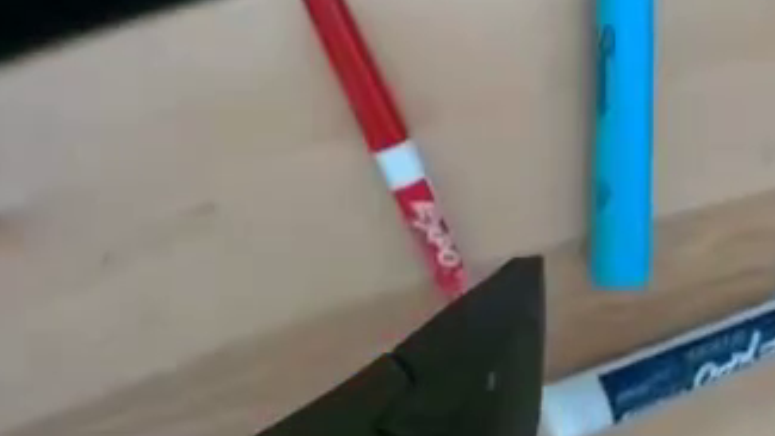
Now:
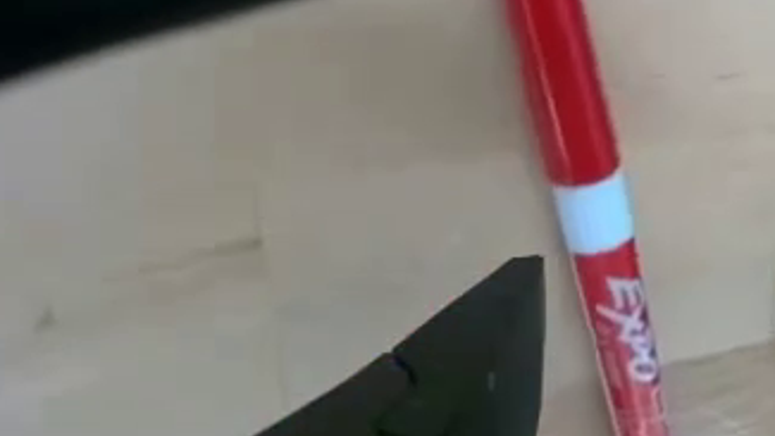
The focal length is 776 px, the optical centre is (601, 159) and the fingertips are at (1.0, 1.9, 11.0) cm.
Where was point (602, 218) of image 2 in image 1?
[403, 166]
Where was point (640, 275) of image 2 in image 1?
[433, 198]
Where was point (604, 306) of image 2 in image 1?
[413, 220]
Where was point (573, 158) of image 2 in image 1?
[372, 131]
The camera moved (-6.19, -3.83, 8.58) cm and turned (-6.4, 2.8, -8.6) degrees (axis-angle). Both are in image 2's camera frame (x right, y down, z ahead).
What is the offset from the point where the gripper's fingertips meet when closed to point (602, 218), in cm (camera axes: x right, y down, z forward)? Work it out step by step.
In image 1: (403, 166)
Lens distortion: small
Without the rotation = (403, 166) rotated by (6.4, -2.8, 8.6) degrees = (368, 46)
Parallax in x = 368 - 602 = -234 px
Pixels from centre = 368 - 601 = -233 px
Depth = (focal length * move right - pixels from centre * move ahead) / parallax = (776 * (-6.19) - (-233) * 8.58) / (-234) = (-4803.44 - (-1999.14)) / (-234) = -2804.3 / (-234) = 12.0 cm
Right of the camera = (x - centre x) * depth / focal length = (602 - 601) * 12.0 / 776 = 0.0 cm
Down from the camera = (y - centre y) * depth / focal length = (218 - 159) * 12.0 / 776 = 0.9 cm
Offset = (right, down, depth) - fingertips = (0.0, 0.9, 12.0) - (1.0, 1.9, 11.0) = (-1.0, -1.0, 1.0) cm
Between the fingers? maybe
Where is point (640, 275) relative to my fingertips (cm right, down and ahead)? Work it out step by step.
In image 1: (433, 198)
Lens distortion: small
Without the rotation = (433, 198) rotated by (6.4, -2.8, 8.6) degrees = (395, 83)
Parallax in x = 395 - 640 = -245 px
Pixels from centre = 395 - 601 = -206 px
Depth = (focal length * move right - pixels from centre * move ahead) / parallax = (776 * (-6.19) - (-206) * 8.58) / (-245) = (-4803.44 - (-1767.48)) / (-245) = -3035.96 / (-245) = 12.4 cm
Right of the camera = (x - centre x) * depth / focal length = (640 - 601) * 12.4 / 776 = 0.6 cm
Down from the camera = (y - centre y) * depth / focal length = (275 - 159) * 12.4 / 776 = 1.9 cm
Offset = (right, down, depth) - fingertips = (0.6, 1.9, 12.4) - (1.0, 1.9, 11.0) = (-0.4, 0.0, 1.4) cm
Between the fingers? maybe
